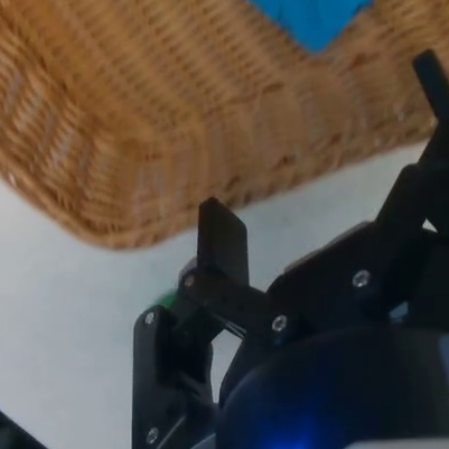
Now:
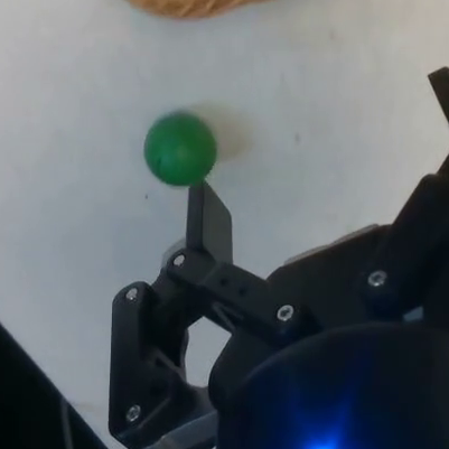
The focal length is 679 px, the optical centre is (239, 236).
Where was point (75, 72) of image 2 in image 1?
[82, 272]
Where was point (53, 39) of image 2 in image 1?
[58, 252]
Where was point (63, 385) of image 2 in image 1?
out of view
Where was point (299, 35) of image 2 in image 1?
[257, 221]
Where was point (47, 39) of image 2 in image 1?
[54, 253]
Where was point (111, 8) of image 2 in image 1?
hidden
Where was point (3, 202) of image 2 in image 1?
[53, 374]
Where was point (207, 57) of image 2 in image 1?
[185, 247]
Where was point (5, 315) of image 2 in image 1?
out of view
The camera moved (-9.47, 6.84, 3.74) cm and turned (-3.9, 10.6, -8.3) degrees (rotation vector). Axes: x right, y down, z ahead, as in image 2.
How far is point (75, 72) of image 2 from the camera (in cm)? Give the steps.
Match in image 1: (82, 272)
Lens distortion: small
Without the rotation = (82, 272) rotated by (3.9, -10.6, 8.3) degrees = (-58, 193)
Disparity in x = -58 − 75 = -133 px
Pixels from centre = -58 − 239 = -297 px
Depth = (focal length × move right − pixels from centre × move ahead) / disparity = (679 × (-9.47) − (-297) × 3.74) / (-133) = (-6430.13 − (-1110.78)) / (-133) = -5319.35 / (-133) = 40.0 cm
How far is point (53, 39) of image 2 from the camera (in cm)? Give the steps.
Match in image 1: (58, 252)
Lens distortion: small
Without the rotation = (58, 252) rotated by (3.9, -10.6, 8.3) degrees = (-82, 167)
Disparity in x = -82 − 53 = -135 px
Pixels from centre = -82 − 239 = -321 px
Depth = (focal length × move right − pixels from centre × move ahead) / disparity = (679 × (-9.47) − (-321) × 3.74) / (-135) = (-6430.13 − (-1200.54)) / (-135) = -5229.59 / (-135) = 38.7 cm
